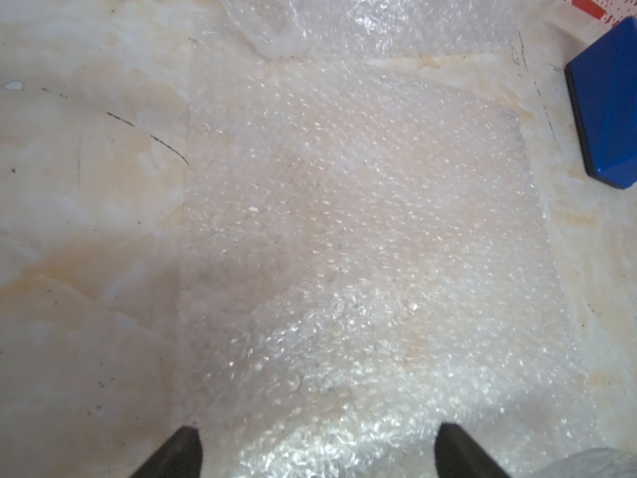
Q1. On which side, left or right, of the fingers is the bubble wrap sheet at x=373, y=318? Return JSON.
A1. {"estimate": "right"}

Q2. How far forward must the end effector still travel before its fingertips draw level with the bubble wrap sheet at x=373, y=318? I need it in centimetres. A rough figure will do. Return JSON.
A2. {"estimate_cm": 10}

